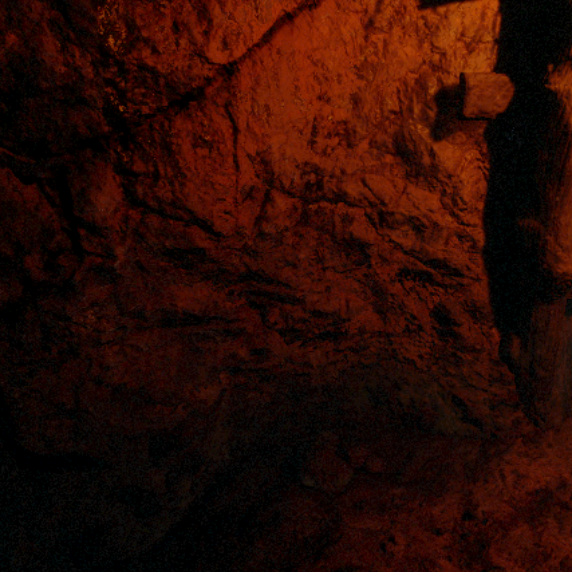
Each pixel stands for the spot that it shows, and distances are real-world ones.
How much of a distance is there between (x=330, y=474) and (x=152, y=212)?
73.0 inches

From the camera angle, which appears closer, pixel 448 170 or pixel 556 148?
pixel 556 148

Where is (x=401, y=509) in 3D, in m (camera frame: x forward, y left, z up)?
(2.55, -0.68, -1.28)

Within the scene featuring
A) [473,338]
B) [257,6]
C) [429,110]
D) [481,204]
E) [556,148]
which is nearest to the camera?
[257,6]

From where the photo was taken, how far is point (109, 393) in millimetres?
2436

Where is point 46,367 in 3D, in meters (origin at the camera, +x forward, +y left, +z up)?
(2.29, 1.17, -0.39)

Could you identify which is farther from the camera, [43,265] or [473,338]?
[473,338]

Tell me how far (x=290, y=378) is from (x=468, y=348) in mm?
1225

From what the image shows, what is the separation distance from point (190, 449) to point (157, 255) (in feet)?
3.81

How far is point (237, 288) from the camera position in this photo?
264 centimetres

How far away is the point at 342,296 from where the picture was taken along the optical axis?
289 centimetres

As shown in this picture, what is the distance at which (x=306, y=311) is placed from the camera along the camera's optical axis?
2.87 meters

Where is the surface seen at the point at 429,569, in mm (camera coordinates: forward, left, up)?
(2190, -718, -1392)

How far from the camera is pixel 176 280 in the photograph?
95.4 inches

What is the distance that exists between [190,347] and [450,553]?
1786 millimetres

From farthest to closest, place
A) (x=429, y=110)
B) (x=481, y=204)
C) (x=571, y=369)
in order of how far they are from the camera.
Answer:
(x=571, y=369), (x=481, y=204), (x=429, y=110)

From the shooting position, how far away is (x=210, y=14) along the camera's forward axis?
6.28 feet

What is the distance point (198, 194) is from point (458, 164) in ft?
5.07

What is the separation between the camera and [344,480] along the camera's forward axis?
2.69m

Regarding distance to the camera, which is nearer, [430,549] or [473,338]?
[430,549]

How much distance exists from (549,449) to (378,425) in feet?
3.71

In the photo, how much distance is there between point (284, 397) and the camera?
3036mm

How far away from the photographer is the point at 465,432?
2.94 meters
